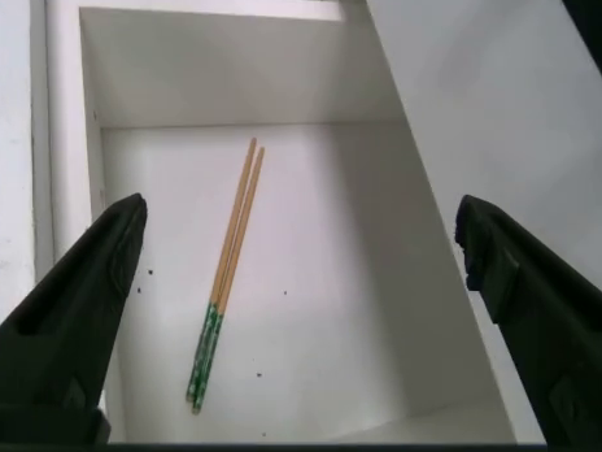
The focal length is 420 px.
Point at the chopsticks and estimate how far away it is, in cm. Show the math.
Pixel: (228, 264)
Endpoints: (192, 406), (258, 142)
Apparent size = √((258 − 192)² + (406 − 142)²) = 272 px
Real size ≈ 23.3 cm
Distance from the camera = focal length × real size ÷ apparent size = 420 × 23.3 ÷ 272 = 36.0 cm
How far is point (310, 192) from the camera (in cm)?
39.6
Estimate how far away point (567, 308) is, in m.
0.080
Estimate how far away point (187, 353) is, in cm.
32.5
